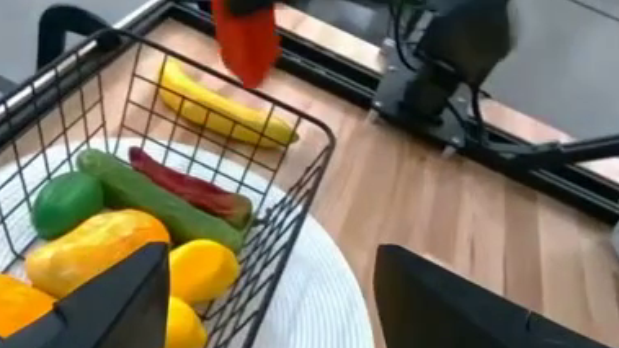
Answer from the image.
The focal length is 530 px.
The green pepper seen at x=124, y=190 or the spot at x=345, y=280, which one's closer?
green pepper seen at x=124, y=190
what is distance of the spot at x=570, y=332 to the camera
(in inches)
3.0
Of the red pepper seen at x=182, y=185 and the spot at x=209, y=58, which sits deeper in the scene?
spot at x=209, y=58
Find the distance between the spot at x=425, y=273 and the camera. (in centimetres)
9.3
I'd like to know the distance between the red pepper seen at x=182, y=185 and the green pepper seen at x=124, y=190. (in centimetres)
6.0
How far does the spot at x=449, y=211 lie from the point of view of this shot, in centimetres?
62.8
